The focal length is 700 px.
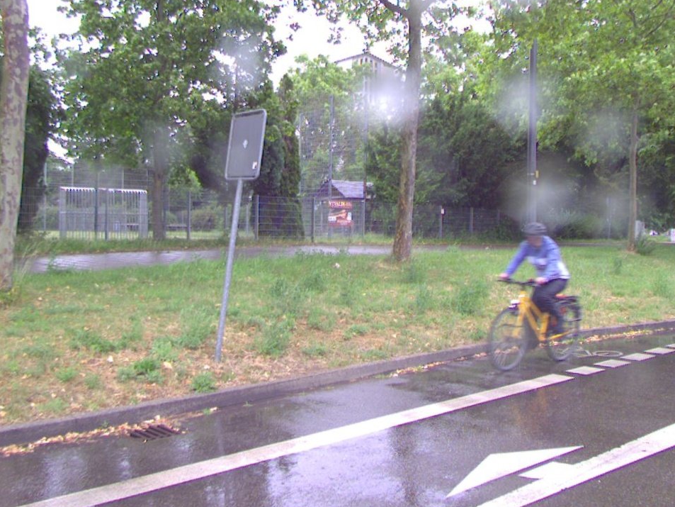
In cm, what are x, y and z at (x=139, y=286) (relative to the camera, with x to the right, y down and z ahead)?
(-290, 46, 1015)

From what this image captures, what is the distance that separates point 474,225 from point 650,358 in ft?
76.1

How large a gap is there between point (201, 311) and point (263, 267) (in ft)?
15.8

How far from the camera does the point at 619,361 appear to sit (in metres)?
8.57

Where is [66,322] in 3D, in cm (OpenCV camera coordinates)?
(-295, 72, 750)

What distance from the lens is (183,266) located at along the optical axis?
12037 millimetres

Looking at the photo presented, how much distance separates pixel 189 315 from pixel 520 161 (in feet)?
90.1

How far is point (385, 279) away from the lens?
1274 centimetres

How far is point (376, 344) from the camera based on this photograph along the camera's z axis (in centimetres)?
846

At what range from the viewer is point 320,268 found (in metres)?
13.3

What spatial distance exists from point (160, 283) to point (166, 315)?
2271 mm

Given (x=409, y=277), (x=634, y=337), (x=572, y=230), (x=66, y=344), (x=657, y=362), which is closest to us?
(x=66, y=344)

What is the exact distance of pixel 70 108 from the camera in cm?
1893

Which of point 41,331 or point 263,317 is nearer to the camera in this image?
point 41,331

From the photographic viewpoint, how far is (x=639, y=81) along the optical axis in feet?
76.0

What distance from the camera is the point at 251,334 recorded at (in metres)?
8.04

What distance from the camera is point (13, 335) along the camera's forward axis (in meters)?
6.87

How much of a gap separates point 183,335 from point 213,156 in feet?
44.6

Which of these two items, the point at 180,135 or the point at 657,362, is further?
the point at 180,135

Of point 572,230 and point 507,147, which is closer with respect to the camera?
point 507,147

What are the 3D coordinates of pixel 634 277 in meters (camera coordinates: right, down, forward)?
(6.70, 0.52, 16.40)

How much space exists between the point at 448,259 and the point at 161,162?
27.9 ft

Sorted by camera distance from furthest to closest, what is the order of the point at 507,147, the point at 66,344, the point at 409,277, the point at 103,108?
the point at 507,147, the point at 103,108, the point at 409,277, the point at 66,344
